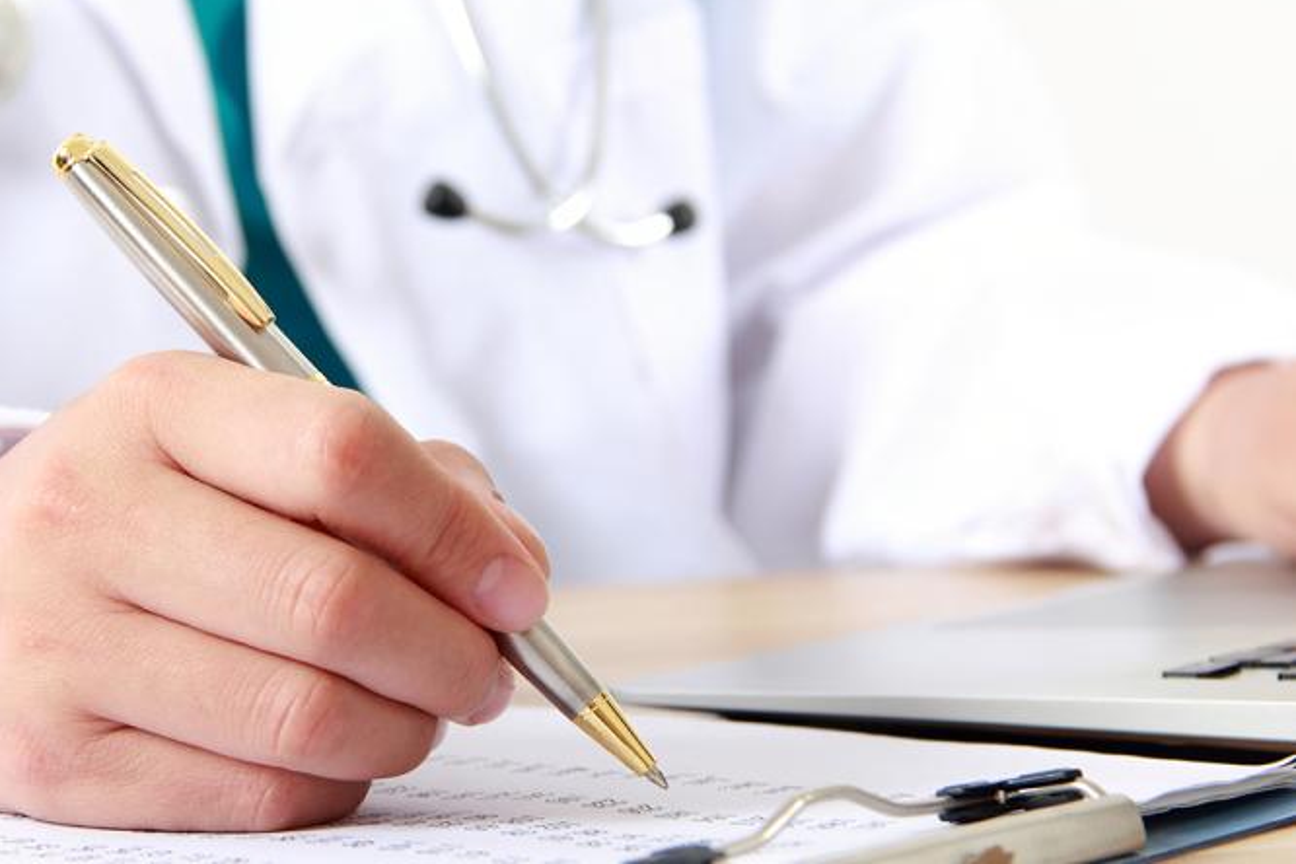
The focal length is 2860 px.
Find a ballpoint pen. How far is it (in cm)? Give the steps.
Pixel: (271, 351)
Edge pixels: (67, 141), (662, 783)
Apparent size = sqrt((662 - 67)^2 + (783 - 141)^2) = 875 px
Actual size ≈ 12.8 cm
Distance from the camera = focal length * actual size / apparent size = 2860 * 12.8 / 875 = 41.8 cm
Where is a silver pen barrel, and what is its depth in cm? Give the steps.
Pixel: (185, 281)
Edge pixels: (69, 170), (324, 380)
Apparent size = sqrt((324 - 69)^2 + (380 - 170)^2) = 330 px
Actual size ≈ 4.9 cm
Distance from the camera = focal length * actual size / apparent size = 2860 * 4.9 / 330 = 42.5 cm
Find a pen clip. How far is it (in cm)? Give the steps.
Pixel: (168, 224)
Edge pixels: (72, 135), (273, 320)
Apparent size = sqrt((273 - 72)^2 + (320 - 135)^2) = 273 px
Actual size ≈ 4.0 cm
Distance from the camera = focal length * actual size / apparent size = 2860 * 4.0 / 273 = 41.9 cm
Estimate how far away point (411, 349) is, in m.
0.843
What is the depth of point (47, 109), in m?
0.780
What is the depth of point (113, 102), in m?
0.791
